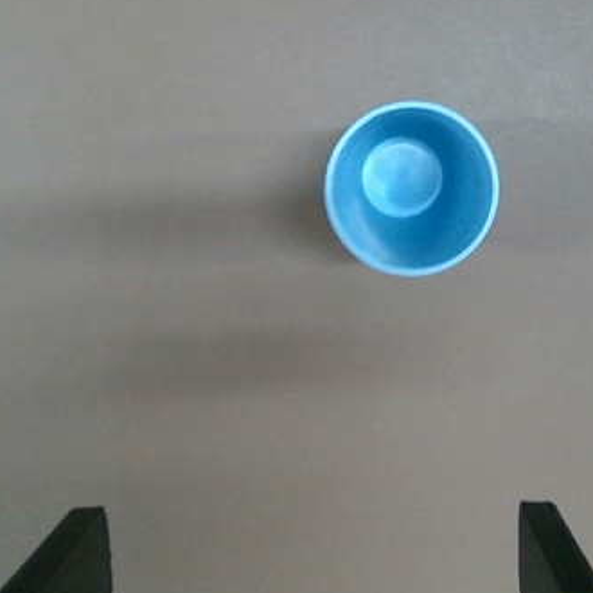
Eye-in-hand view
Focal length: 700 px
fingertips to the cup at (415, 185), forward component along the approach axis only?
26.1cm.
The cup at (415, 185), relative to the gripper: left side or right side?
Right.
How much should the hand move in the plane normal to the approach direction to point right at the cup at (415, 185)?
Right: 4.6cm; up: 7.6cm.
